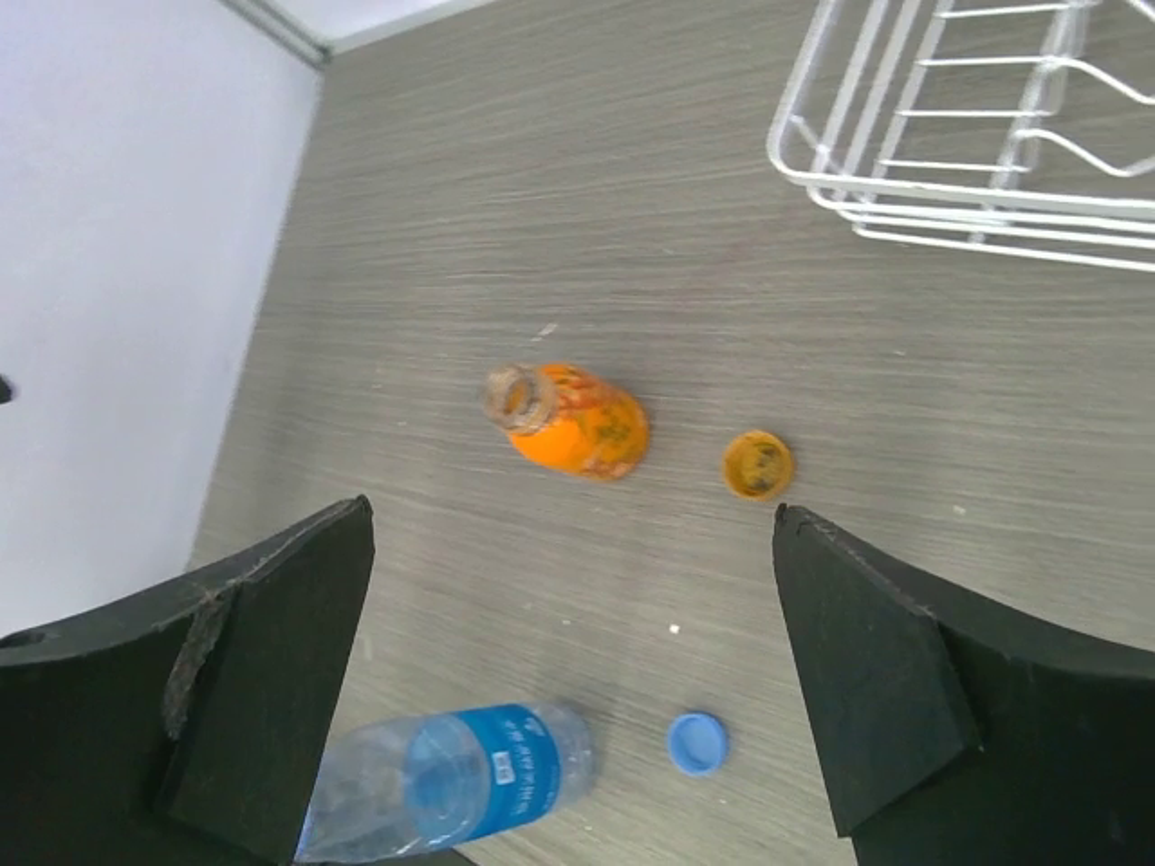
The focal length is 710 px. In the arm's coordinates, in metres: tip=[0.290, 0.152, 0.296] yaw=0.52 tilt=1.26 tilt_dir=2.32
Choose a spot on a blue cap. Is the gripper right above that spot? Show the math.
Blue cap: pixel (695, 738)
Where the gripper would land: (880, 603)
Error right in the image: about -0.110 m
Error up in the image: about -0.072 m
Image right, in the arm's axes = (cos(yaw), sin(yaw)) = (cos(0.52), sin(0.52)) = (0.868, 0.497)
Image up, in the arm's axes = (-sin(yaw), cos(yaw)) = (-0.497, 0.868)
Move = error right * image right + error up * image up = -0.110 * (0.868, 0.497) + (-0.072) * (-0.497, 0.868) = (-0.060, -0.117) m
New position = tip + move = (0.290, 0.152) + (-0.060, -0.117) = (0.230, 0.035) m
Distance to move = sqrt((-0.060)^2 + (-0.117)^2) = 0.131 m
Lined up (within 0.02 m)? 0.131 >= 0.02, so no
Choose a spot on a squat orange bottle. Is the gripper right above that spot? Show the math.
Squat orange bottle: pixel (567, 419)
Where the gripper would land: (880, 603)
Error right in the image: about -0.138 m
Error up in the image: about 0.102 m
Image right, in the arm's axes = (cos(yaw), sin(yaw)) = (cos(0.52), sin(0.52)) = (0.868, 0.497)
Image up, in the arm's axes = (-sin(yaw), cos(yaw)) = (-0.497, 0.868)
Move = error right * image right + error up * image up = -0.138 * (0.868, 0.497) + 0.102 * (-0.497, 0.868) = (-0.170, 0.020) m
New position = tip + move = (0.290, 0.152) + (-0.170, 0.020) = (0.120, 0.172) m
Distance to move = sqrt((-0.170)^2 + 0.020^2) = 0.171 m
Lined up (within 0.02 m)? 0.171 >= 0.02, so no
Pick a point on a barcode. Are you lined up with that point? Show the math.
Barcode: pixel (502, 767)
Where the gripper would land: (880, 603)
Error right in the image: about -0.175 m
Error up in the image: about -0.083 m
Image right, in the arm's axes = (cos(yaw), sin(yaw)) = (cos(0.52), sin(0.52)) = (0.868, 0.497)
Image up, in the arm's axes = (-sin(yaw), cos(yaw)) = (-0.497, 0.868)
Move = error right * image right + error up * image up = -0.175 * (0.868, 0.497) + (-0.083) * (-0.497, 0.868) = (-0.111, -0.159) m
New position = tip + move = (0.290, 0.152) + (-0.111, -0.159) = (0.179, -0.007) m
Distance to move = sqrt((-0.111)^2 + (-0.159)^2) = 0.194 m
Lined up (within 0.02 m)? 0.194 >= 0.02, so no
